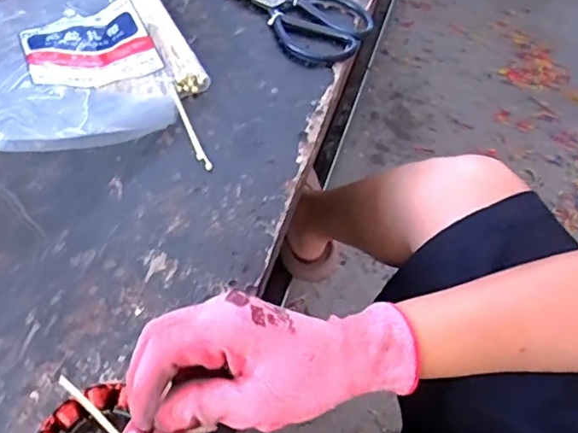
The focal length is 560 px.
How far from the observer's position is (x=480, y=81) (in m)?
1.28

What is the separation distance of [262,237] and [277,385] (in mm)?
152

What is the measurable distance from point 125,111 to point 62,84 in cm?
5.9

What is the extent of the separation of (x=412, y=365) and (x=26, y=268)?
11.23 inches

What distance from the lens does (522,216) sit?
0.46 meters

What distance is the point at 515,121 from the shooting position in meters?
1.23

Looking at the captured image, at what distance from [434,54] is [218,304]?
115.1 cm

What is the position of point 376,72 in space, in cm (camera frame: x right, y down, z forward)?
(20.0, -33.6, 128.8)

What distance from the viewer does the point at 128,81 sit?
0.50 meters

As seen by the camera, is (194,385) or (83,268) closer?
(194,385)

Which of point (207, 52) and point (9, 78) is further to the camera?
point (207, 52)

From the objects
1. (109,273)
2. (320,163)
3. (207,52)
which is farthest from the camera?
(320,163)

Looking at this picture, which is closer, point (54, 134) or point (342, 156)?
point (54, 134)

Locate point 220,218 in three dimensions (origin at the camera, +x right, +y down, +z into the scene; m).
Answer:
(-0.055, 0.000, 0.450)

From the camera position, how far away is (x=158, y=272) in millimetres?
424

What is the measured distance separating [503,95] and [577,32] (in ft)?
0.87

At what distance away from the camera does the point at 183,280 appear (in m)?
0.42

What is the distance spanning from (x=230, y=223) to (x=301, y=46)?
0.686 feet

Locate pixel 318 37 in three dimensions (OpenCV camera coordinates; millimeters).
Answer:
(29, -182, 558)

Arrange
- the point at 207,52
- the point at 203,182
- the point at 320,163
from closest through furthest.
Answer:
the point at 203,182 < the point at 207,52 < the point at 320,163

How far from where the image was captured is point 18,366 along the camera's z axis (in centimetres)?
38.4

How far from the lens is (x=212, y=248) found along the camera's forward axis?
0.44 metres

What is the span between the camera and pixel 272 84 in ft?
1.73
